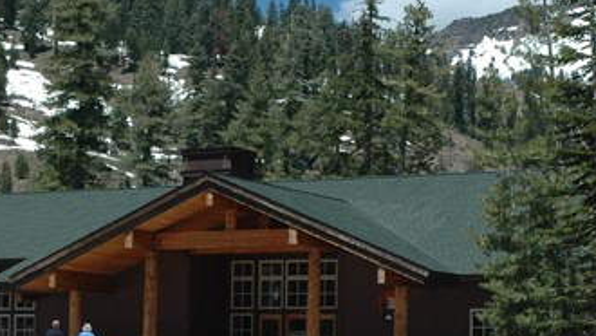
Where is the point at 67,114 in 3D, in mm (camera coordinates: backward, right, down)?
(-59344, -10240, -2366)

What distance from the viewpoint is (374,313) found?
3217cm

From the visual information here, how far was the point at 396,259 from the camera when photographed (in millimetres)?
29283

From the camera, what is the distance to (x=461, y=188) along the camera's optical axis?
121 ft

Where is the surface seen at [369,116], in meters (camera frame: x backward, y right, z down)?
(-58.42, 3.07, -2.23)

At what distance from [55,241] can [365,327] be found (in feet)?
32.3

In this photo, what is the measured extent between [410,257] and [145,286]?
7249mm

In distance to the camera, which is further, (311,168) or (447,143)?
(311,168)

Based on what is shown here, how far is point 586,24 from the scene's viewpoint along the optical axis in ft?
73.5

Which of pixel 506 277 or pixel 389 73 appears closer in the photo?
pixel 506 277

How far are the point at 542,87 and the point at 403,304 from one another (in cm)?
934

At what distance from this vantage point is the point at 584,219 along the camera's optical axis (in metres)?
22.4

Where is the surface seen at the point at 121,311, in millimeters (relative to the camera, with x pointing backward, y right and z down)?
(-35190, -4618, 3771)

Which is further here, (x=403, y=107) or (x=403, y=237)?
(x=403, y=107)

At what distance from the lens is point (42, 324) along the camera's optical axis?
36.4 meters

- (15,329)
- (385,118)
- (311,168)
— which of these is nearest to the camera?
(15,329)

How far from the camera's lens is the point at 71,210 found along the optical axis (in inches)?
1592

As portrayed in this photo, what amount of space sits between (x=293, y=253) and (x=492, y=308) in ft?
36.9

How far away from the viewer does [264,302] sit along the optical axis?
113 ft

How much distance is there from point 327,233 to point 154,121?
141 ft

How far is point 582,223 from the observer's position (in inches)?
874

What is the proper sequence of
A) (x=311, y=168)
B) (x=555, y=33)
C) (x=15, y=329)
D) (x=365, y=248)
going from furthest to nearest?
1. (x=311, y=168)
2. (x=15, y=329)
3. (x=365, y=248)
4. (x=555, y=33)

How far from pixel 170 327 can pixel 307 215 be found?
227 inches
